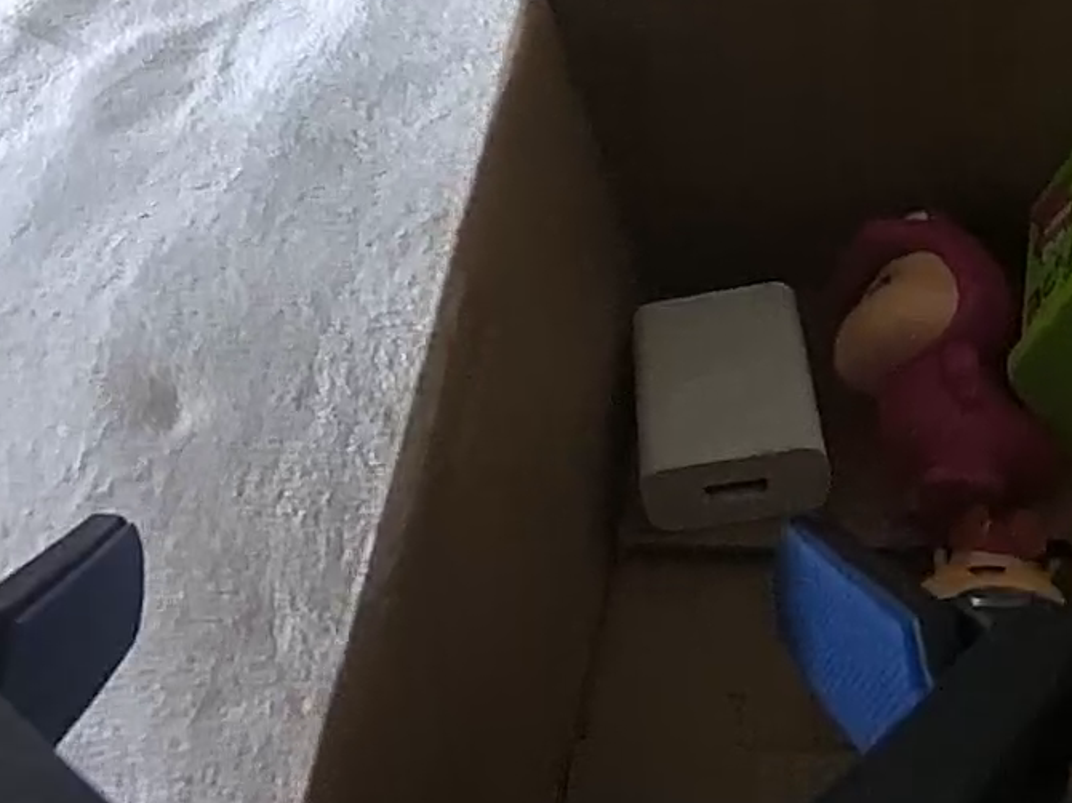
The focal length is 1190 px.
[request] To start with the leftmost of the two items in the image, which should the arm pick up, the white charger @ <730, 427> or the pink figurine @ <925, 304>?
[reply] The white charger.
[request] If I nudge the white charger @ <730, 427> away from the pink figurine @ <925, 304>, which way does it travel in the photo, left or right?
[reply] Left.
